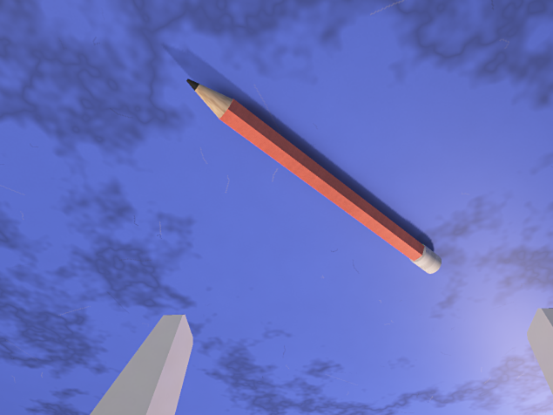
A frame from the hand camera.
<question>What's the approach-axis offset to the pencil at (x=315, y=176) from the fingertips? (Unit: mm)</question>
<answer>approximately 67 millimeters</answer>
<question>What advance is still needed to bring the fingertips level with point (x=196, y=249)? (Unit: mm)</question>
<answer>approximately 78 millimeters</answer>
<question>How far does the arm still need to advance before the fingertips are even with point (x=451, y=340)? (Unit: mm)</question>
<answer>approximately 82 millimeters</answer>
